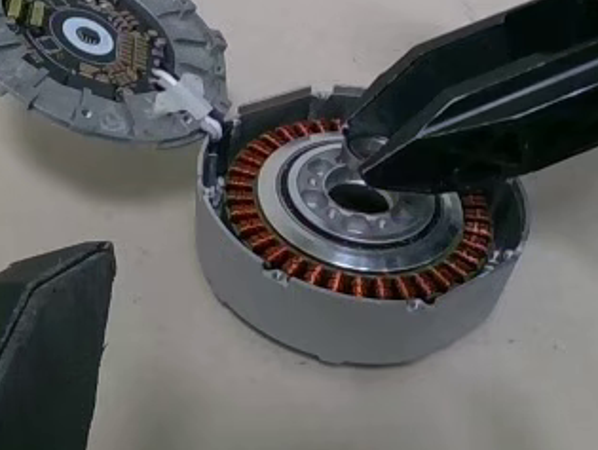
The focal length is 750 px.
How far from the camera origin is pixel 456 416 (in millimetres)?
184

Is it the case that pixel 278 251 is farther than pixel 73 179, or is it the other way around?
pixel 73 179

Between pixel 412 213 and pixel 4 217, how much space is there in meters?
0.112

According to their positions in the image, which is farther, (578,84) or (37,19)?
(37,19)

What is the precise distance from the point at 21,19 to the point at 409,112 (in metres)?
0.107

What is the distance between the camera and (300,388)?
7.18 inches

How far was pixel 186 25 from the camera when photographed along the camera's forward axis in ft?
0.764

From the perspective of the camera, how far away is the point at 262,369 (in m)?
0.185

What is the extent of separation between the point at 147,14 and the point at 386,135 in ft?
0.282

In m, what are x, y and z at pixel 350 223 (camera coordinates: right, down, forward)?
(0.013, 0.000, 0.194)

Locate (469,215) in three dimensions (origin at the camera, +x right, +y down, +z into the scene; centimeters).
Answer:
(4.6, -0.3, 20.4)

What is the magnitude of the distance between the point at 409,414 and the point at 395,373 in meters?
0.012

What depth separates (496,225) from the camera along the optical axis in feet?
0.683

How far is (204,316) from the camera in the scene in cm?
19.3

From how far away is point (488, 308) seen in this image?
197mm

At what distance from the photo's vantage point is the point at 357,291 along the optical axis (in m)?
0.178

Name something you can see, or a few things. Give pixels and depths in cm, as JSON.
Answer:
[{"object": "motor housing", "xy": [355, 238], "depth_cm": 18.9}]
